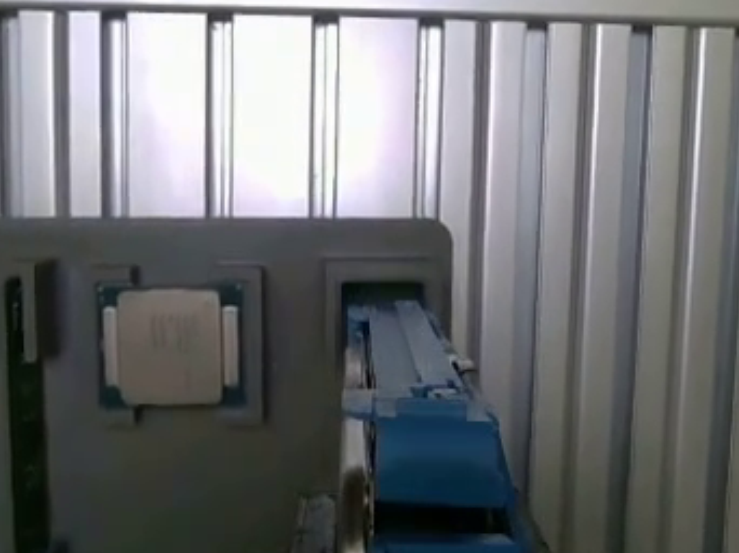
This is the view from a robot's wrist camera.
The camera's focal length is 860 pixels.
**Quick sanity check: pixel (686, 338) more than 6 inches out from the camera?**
Yes.

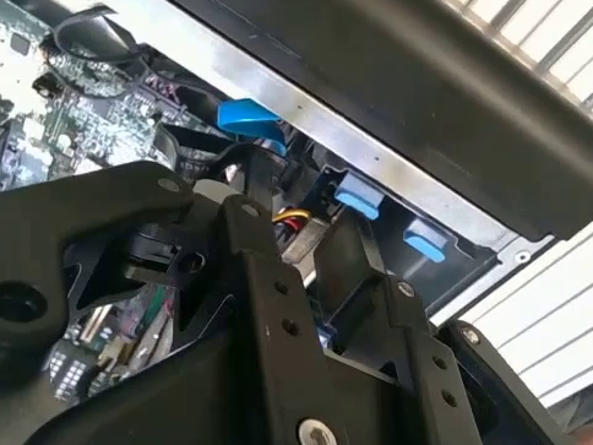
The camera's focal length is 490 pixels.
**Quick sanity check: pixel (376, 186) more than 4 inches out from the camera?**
Yes.

